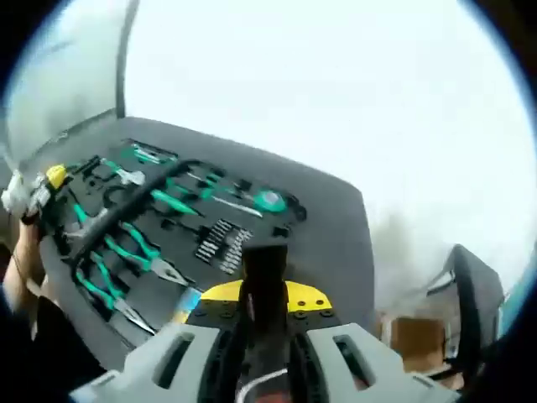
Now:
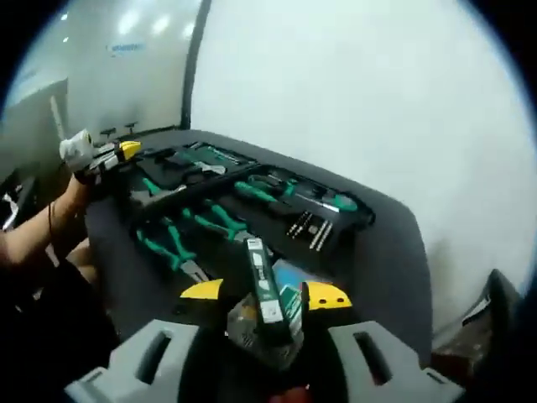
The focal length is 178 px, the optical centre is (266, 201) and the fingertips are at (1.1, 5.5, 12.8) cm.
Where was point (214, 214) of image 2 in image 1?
[132, 241]
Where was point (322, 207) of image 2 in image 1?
[241, 212]
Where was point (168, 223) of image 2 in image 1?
[96, 260]
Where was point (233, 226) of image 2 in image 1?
[149, 253]
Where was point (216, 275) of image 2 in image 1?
[141, 310]
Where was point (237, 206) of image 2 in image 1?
[153, 226]
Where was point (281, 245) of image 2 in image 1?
[192, 270]
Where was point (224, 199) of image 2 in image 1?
[141, 218]
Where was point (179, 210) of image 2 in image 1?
[104, 241]
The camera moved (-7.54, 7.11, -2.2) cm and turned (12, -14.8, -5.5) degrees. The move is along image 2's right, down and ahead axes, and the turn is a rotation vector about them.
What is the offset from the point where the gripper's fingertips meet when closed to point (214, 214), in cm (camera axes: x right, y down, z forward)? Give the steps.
Match in image 1: (132, 241)
Lens distortion: too large to triangulate
Estimated depth ≈ 26.2 cm
Right of the camera ≈ -7.9 cm
Down from the camera ≈ 2.0 cm
From the fingertips = (right, down, depth) − fingertips = (-7.9, 2.0, 26.2) − (1.1, 5.5, 12.8) = (-9.0, -3.5, 13.4) cm
Between the fingers? no
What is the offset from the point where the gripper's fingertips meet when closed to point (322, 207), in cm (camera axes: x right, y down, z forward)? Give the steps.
Match in image 1: (241, 212)
Lens distortion: small
Corrected for the turn = (241, 212) rotated by (-12, 14.8, 5.5) degrees = (284, 250)
Shift in y = 250 − 207 = 43 px
Pixels from centre = 250 − 201 = 49 px
Depth = (focal length × move down − pixels from centre × move ahead) / shift = (178 × 7.11 − 49 × (-2.2)) / 43 = (1265.58 − (-107.8)) / 43 = 1373.38 / 43 = 31.9 cm
Right of the camera ≈ 10.4 cm
Down from the camera ≈ 1.2 cm
From the fingertips = (right, down, depth) − fingertips = (10.4, 1.2, 31.9) − (1.1, 5.5, 12.8) = (9.3, -4.3, 19.1) cm
Between the fingers? no
